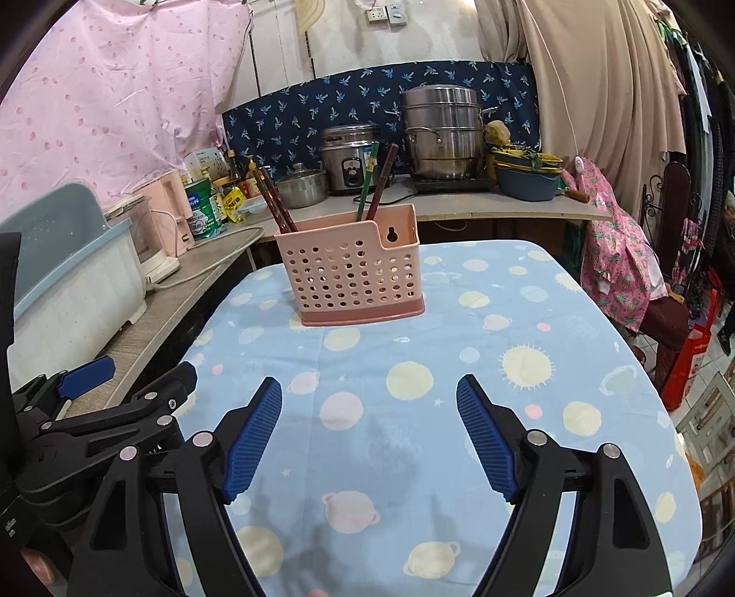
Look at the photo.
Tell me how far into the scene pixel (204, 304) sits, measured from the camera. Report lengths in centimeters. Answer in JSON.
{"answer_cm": 59.8}
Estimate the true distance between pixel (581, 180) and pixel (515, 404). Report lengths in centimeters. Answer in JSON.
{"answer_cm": 104.2}
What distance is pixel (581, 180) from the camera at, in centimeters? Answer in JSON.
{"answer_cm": 78.7}
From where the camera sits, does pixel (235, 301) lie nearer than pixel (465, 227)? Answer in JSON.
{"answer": true}
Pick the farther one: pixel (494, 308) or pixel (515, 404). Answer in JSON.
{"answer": "pixel (494, 308)"}
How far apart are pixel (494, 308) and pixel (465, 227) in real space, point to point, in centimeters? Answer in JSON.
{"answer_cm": 45.5}
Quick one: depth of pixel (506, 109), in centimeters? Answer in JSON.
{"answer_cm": 88.0}
